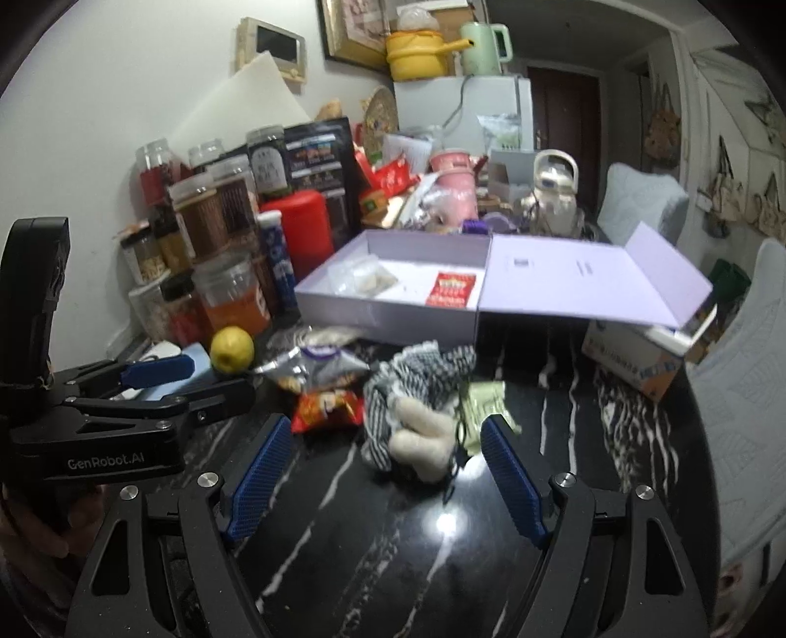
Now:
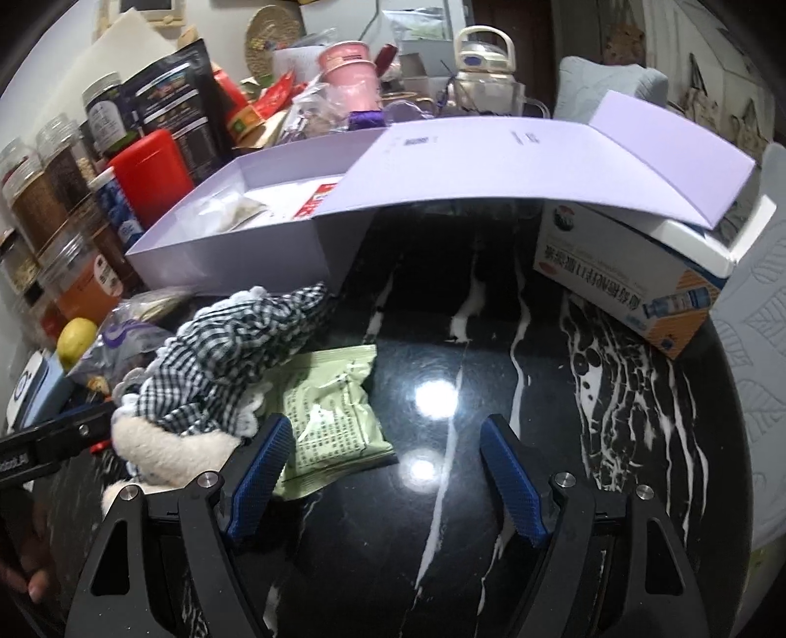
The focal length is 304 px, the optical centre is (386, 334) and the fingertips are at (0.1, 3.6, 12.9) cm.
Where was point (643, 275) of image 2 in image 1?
[640, 355]
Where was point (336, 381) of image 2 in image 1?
[491, 398]
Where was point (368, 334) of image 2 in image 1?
[496, 378]
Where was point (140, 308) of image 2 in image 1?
[329, 337]
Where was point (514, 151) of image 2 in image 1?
[579, 278]
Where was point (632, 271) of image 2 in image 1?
[634, 353]
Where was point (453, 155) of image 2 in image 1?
[547, 280]
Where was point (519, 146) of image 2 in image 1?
[582, 275]
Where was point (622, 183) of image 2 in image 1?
[637, 301]
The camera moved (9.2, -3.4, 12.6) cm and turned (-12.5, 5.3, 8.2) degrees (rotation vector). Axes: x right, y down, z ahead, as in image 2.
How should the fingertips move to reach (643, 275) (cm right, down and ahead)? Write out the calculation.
Match in image 1: (640, 355)
Lens distortion: too large to triangulate
Depth: about 11.7 cm
Right of the camera: about 13.8 cm
Down from the camera: about -3.2 cm
From the fingertips = (right, down, depth) - fingertips = (13.8, -3.2, 11.7) - (0.1, 3.6, 12.9) = (13.7, -6.8, -1.2) cm
If I closed now, would that point be between the fingertips? no
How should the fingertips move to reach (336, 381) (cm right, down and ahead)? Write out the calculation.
Match in image 1: (491, 398)
Lens distortion: too large to triangulate
Depth: about 13.4 cm
Right of the camera = (x - centre x) * depth / focal length = (336 - 386) * 13.4 / 304 = -2.2 cm
Down from the camera = (y - centre y) * depth / focal length = (381 - 334) * 13.4 / 304 = 2.1 cm
From the fingertips = (right, down, depth) - fingertips = (-2.2, 2.1, 13.4) - (0.1, 3.6, 12.9) = (-2.3, -1.5, 0.5) cm
If I closed now, would that point be between the fingertips? maybe
